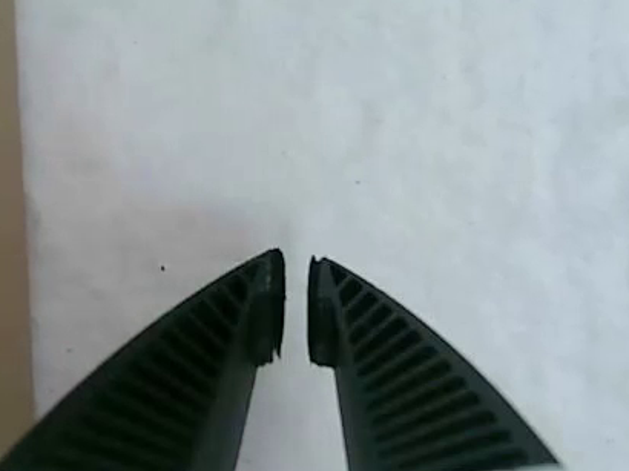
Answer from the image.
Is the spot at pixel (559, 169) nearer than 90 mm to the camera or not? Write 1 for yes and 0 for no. 0
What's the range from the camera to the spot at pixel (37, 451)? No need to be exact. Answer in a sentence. Along the camera's viewing axis, the spot at pixel (37, 451) is 88 mm out.
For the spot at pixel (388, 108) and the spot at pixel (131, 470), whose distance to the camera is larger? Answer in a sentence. Of the spot at pixel (388, 108) and the spot at pixel (131, 470), the one with the larger depth is the spot at pixel (388, 108).
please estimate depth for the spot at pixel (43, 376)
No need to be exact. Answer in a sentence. Relative to the camera, the spot at pixel (43, 376) sits at a depth of 154 mm.
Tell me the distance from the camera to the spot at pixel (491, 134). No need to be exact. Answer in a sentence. The spot at pixel (491, 134) appears at a camera distance of 157 mm.
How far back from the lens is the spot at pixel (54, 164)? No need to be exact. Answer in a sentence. The distance from the camera to the spot at pixel (54, 164) is 156 mm.
